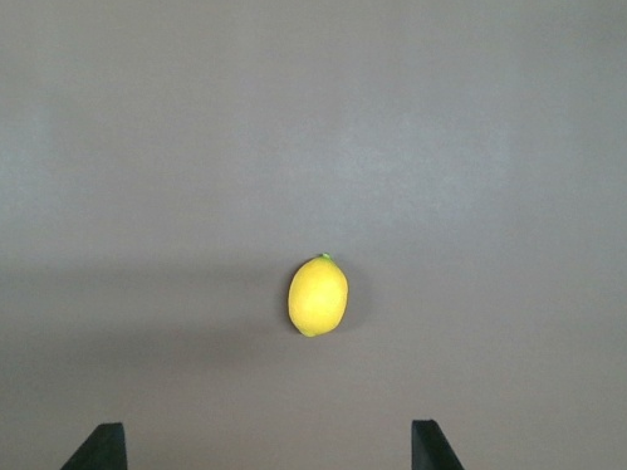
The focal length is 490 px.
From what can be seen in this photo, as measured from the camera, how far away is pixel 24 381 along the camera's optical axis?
56.9 centimetres

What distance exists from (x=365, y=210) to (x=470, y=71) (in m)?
0.199

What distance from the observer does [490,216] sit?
1.865 feet

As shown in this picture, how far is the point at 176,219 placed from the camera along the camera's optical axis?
22.23 inches

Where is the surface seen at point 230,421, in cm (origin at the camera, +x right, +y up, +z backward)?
(-10.0, -22.4, -57.4)

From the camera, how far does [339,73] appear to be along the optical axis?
1.840 feet

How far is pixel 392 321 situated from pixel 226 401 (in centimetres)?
22.0

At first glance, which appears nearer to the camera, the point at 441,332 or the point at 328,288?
the point at 328,288

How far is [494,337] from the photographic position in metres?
0.574

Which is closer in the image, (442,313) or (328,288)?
(328,288)

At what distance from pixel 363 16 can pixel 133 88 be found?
0.903 feet

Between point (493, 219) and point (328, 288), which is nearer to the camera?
point (328, 288)

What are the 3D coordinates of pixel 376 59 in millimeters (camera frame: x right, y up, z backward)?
(71, 199, -561)

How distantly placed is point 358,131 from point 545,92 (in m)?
0.218

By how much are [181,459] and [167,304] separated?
19.0 centimetres

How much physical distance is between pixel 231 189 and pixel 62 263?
0.220 metres

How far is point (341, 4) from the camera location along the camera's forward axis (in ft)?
1.830

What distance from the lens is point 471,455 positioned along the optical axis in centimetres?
57.8

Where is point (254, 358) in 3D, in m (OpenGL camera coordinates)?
(-0.070, -0.147, -0.572)

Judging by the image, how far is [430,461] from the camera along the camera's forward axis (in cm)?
12.4

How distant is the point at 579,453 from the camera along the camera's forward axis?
580mm
